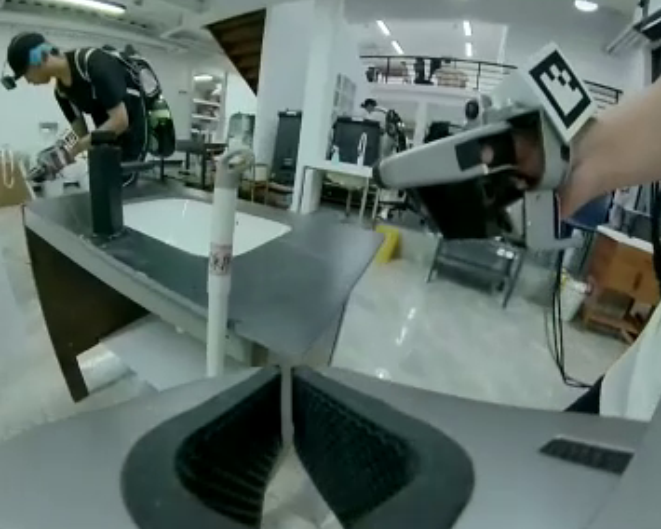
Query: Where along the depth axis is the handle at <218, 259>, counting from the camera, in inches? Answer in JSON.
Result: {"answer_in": 7.8}
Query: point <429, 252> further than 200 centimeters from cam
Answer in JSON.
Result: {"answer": true}
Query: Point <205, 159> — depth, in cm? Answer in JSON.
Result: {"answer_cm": 272.1}
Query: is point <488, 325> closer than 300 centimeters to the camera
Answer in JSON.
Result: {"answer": true}
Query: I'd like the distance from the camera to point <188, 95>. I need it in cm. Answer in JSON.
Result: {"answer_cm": 408.5}
